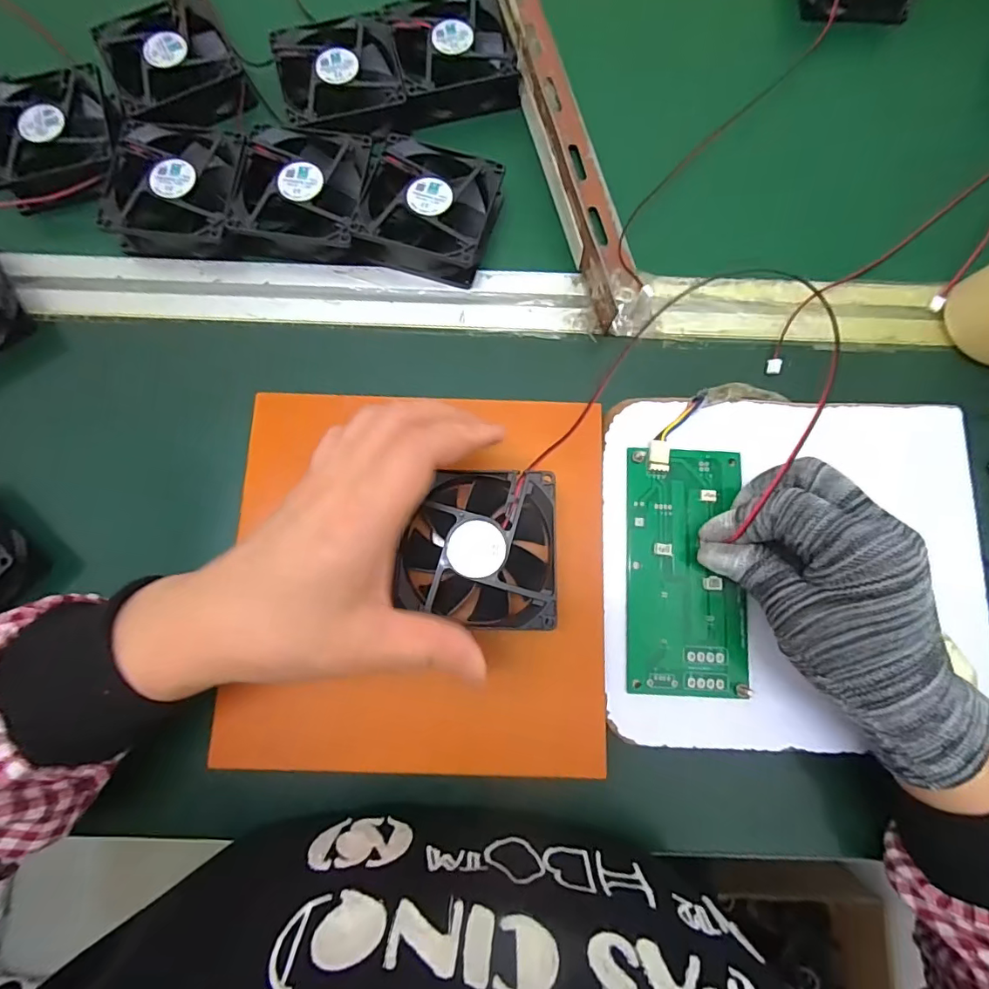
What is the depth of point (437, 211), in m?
0.311
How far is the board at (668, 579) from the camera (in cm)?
27.5
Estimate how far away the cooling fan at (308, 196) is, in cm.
32.5
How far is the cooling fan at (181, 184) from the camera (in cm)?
32.7
